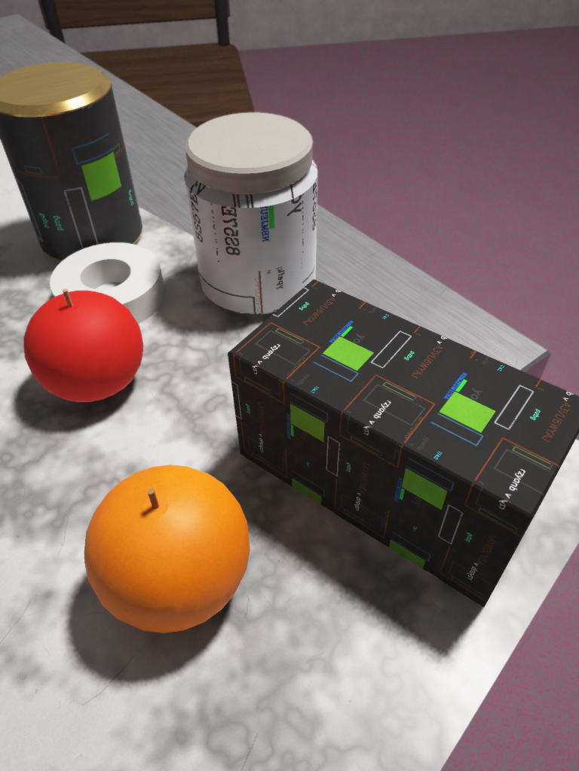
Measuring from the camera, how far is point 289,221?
34.0 cm

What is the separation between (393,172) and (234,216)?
176.3 cm

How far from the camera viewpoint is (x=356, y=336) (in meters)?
0.264

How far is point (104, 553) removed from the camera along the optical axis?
22.0 cm

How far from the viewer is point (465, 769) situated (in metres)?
0.836

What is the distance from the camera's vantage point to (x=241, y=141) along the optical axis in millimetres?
334

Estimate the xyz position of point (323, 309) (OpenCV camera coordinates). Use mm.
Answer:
(16, -35, 276)

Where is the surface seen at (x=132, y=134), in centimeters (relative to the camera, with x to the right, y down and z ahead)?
(-14.7, -23.5, 57.0)

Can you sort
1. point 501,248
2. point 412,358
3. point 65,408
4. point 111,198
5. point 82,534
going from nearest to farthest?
1. point 412,358
2. point 82,534
3. point 65,408
4. point 111,198
5. point 501,248

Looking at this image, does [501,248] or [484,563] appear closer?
[484,563]

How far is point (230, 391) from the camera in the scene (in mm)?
343

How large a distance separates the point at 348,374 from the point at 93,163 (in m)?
0.237

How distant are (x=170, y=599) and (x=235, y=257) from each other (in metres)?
0.201

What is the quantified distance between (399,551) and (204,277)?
20.5 centimetres

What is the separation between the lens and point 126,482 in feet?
0.781

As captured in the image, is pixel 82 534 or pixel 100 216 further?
pixel 100 216

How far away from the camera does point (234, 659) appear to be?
0.803 ft
